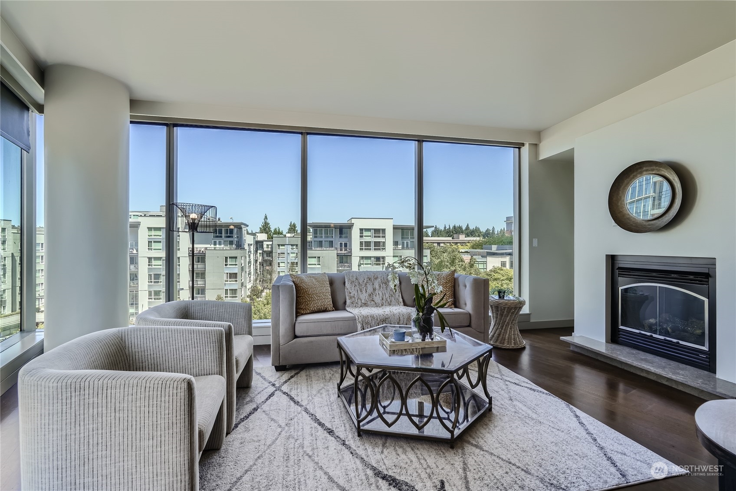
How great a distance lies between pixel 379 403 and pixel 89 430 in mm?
1524

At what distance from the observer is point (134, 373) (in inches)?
49.4

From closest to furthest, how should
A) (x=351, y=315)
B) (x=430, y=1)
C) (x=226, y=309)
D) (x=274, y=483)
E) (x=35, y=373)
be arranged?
(x=35, y=373)
(x=274, y=483)
(x=430, y=1)
(x=226, y=309)
(x=351, y=315)

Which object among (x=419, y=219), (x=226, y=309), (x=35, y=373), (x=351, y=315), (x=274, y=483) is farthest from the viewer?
(x=419, y=219)

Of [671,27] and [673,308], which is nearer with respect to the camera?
[671,27]

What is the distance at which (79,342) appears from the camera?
4.96 feet

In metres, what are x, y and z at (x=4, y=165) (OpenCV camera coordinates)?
(-3.20, -0.70, 3.09)

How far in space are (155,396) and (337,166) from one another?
11.6ft

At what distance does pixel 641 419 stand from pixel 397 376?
62.1 inches

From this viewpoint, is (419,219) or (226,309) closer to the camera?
(226,309)

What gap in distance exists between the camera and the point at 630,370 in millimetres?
3129

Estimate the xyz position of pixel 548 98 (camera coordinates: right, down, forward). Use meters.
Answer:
(1.87, -1.53, 3.65)

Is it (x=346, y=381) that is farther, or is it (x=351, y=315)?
(x=351, y=315)

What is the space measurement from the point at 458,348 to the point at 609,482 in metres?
0.96

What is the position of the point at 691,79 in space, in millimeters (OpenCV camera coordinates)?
(2691, -1379, 2930)

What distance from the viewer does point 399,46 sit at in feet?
8.73

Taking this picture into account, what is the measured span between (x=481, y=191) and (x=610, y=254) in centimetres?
176

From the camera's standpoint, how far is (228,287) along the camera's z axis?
407 cm

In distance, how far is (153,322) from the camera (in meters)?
2.04

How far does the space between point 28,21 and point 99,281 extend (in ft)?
6.30

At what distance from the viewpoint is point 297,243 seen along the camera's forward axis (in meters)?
4.27

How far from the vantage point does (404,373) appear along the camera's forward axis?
2.73 metres

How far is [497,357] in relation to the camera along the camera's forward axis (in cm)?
352
